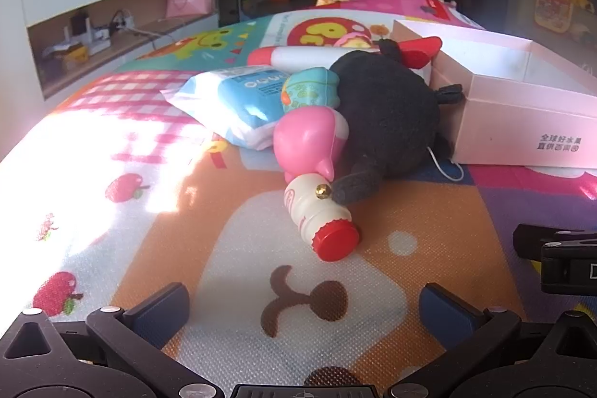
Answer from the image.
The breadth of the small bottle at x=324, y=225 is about 23 millimetres.
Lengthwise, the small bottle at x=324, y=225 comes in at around 47 millimetres.
